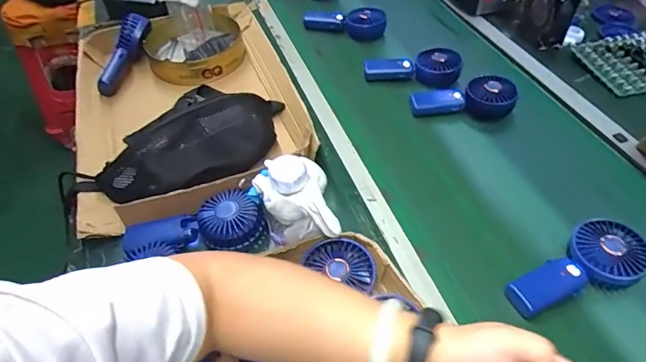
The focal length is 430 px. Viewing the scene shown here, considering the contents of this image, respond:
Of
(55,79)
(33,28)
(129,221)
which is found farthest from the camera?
(55,79)

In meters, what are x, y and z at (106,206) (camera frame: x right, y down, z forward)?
(-0.303, 0.036, 0.605)

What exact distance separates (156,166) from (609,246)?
0.60 metres

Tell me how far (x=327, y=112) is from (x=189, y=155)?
254mm

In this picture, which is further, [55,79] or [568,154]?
[55,79]

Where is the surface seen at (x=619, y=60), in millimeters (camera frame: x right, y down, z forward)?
(567, -230, 826)

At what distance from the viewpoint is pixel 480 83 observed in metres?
0.76

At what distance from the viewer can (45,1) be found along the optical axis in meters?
1.29

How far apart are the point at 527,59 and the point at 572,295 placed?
56.0 cm

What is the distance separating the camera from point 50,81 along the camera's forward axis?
56.74 inches

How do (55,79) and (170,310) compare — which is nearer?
(170,310)

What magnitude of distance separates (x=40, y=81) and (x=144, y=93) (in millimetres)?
835

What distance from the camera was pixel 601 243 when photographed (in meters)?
0.54

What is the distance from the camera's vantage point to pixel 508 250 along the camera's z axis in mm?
840

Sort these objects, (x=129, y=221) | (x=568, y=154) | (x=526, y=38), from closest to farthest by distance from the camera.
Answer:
(x=129, y=221)
(x=568, y=154)
(x=526, y=38)

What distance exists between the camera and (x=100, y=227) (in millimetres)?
580

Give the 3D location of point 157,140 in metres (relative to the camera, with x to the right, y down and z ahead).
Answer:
(-0.242, -0.059, 0.631)

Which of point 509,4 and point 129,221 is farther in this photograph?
point 509,4

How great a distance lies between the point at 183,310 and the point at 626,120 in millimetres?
837

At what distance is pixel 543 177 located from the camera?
0.76 m

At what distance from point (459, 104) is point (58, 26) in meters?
1.17

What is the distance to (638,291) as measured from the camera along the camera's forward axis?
670 millimetres

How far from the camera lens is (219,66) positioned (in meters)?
0.80
